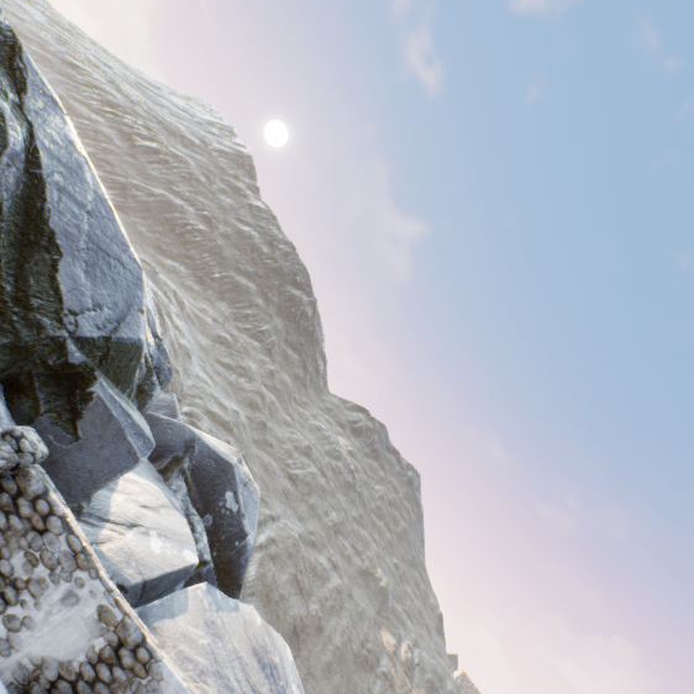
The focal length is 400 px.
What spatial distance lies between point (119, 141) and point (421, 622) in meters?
103

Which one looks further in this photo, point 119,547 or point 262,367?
point 262,367

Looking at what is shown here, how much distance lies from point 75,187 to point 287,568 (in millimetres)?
35485

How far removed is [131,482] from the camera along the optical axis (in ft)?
41.0

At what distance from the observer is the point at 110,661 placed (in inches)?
270

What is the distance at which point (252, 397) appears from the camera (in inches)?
2262

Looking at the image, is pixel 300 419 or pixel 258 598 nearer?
pixel 258 598

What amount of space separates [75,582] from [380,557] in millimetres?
73271

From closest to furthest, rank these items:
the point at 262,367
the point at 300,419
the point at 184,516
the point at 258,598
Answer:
the point at 184,516 → the point at 258,598 → the point at 262,367 → the point at 300,419

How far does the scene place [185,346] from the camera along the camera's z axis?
4456 cm

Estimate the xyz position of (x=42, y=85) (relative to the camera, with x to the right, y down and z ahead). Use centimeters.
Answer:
(-781, -665, 1053)

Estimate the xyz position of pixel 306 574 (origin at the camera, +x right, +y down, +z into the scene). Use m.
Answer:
(-4.18, 23.39, 39.66)

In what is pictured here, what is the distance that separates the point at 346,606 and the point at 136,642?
44.0 metres

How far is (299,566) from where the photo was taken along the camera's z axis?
127 feet

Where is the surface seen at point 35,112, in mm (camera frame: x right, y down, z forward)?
(-7613, -5672, 10005)

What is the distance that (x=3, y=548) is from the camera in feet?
22.2

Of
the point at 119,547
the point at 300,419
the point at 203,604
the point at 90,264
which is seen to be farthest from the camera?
the point at 300,419

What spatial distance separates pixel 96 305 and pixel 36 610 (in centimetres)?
682

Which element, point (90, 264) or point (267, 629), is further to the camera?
point (267, 629)

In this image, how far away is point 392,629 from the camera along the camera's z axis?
55.1 metres

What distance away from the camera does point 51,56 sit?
7015 centimetres

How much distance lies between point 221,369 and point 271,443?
1238cm

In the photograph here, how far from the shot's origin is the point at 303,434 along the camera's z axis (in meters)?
72.4
